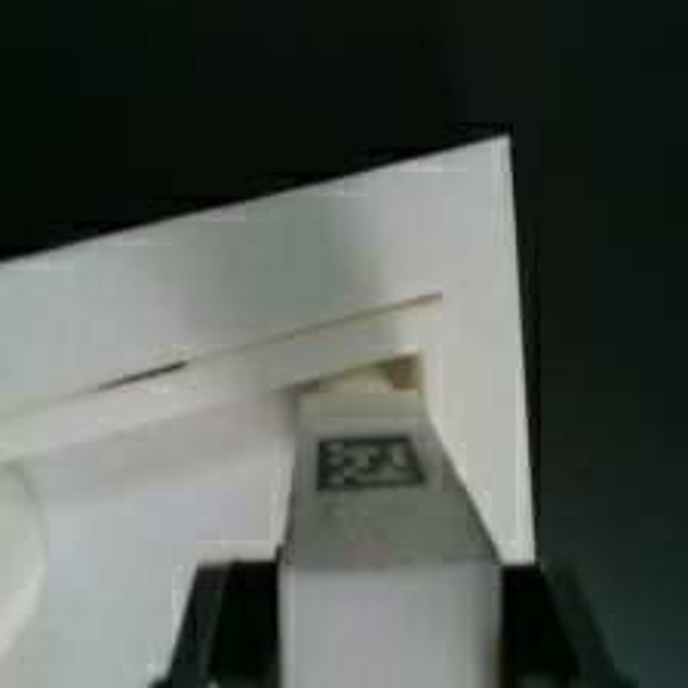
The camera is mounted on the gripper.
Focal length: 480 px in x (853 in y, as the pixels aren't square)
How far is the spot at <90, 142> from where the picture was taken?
About 14.6 cm from the camera.
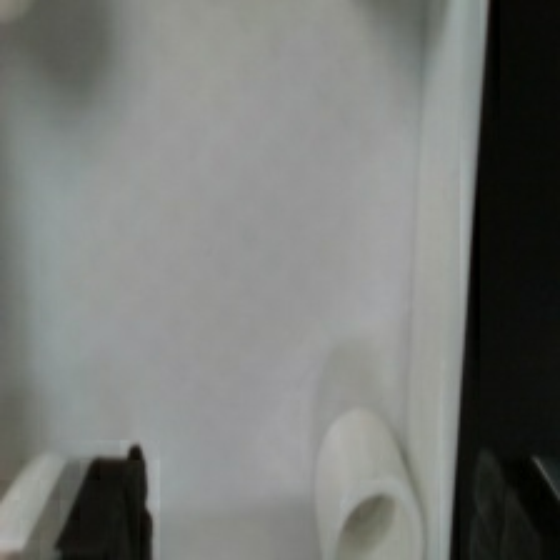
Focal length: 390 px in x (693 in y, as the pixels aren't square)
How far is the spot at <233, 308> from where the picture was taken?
About 14.1 cm from the camera.
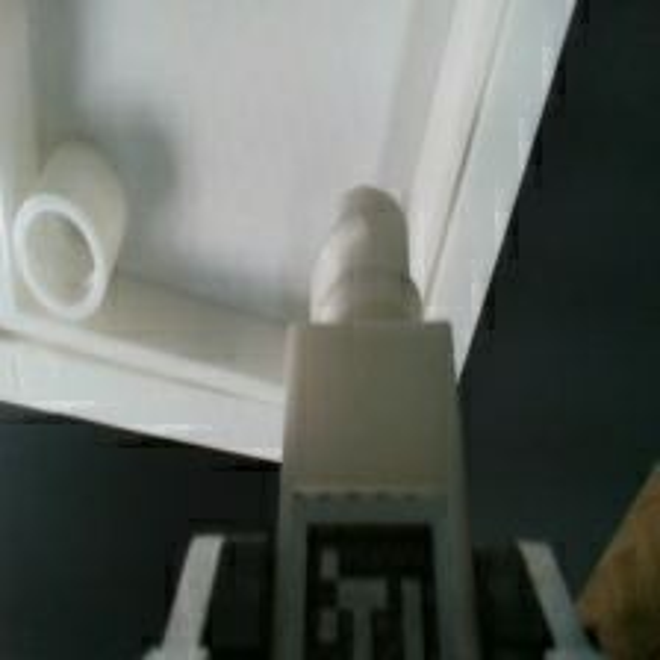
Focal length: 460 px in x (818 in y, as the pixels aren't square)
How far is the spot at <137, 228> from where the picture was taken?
About 20.5 cm from the camera.
